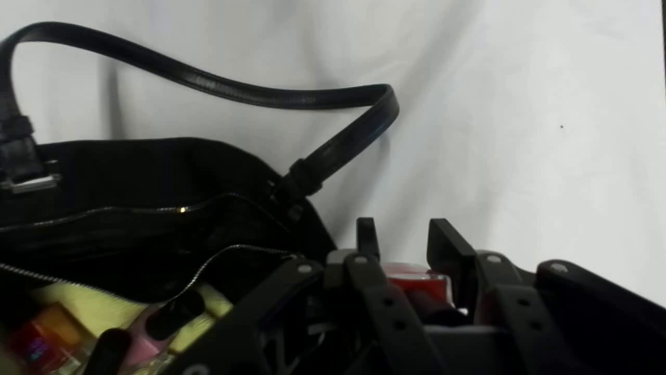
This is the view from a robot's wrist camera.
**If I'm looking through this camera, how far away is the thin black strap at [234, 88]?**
29.0 centimeters

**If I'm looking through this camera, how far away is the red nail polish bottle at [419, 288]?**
13.2 centimeters

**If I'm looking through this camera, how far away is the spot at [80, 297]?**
25.2 centimeters

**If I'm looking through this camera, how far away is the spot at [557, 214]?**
33.7 centimeters

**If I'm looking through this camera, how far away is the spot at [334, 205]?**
30.7 centimeters

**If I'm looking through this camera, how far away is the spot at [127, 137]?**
28.1 centimeters

